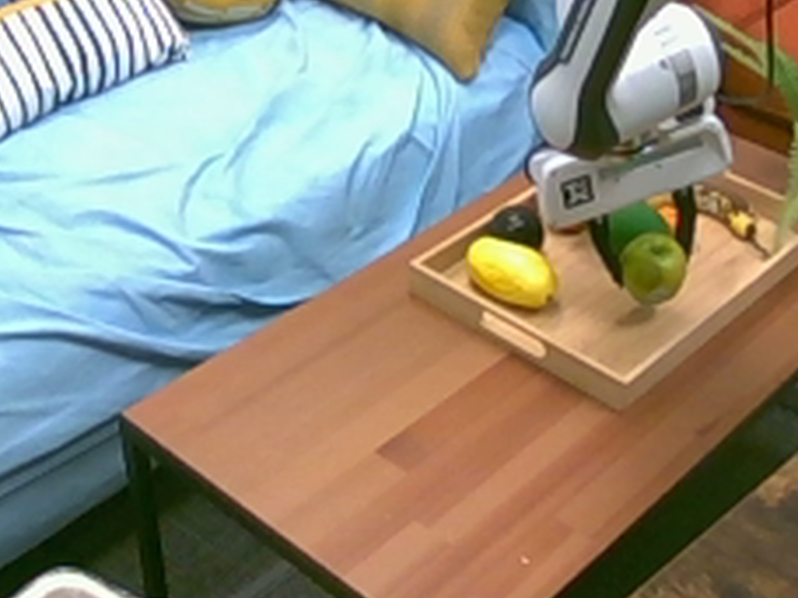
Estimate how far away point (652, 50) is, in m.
1.21
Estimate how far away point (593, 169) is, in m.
1.38
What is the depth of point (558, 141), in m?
1.23
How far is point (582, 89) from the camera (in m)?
1.18
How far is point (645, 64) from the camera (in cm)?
120.7
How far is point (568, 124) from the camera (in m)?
1.20
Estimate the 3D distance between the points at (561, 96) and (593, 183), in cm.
20.8
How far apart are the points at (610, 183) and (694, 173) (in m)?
0.09
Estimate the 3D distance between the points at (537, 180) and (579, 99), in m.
0.21
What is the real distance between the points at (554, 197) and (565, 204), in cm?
1.4
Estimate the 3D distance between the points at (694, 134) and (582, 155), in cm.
20.8
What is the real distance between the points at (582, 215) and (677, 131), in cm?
12.5
